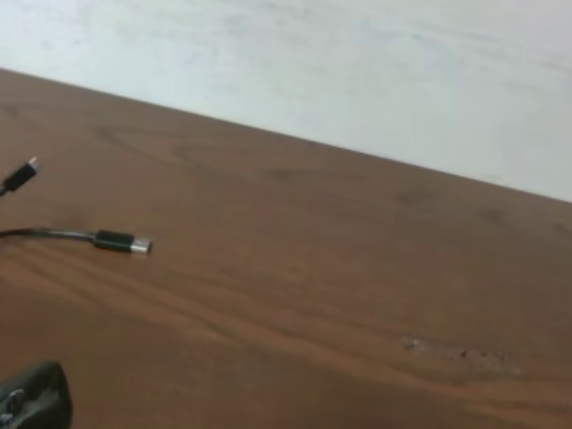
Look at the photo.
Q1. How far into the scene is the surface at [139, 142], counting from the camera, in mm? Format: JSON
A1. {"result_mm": 560}

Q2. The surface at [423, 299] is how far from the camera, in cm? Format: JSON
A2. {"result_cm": 39.3}

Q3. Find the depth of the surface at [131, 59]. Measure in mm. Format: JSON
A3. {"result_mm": 640}

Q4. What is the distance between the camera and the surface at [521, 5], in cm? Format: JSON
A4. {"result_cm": 50.4}

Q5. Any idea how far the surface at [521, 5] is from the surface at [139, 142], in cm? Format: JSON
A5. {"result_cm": 41.7}

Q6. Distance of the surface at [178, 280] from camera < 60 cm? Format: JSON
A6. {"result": true}

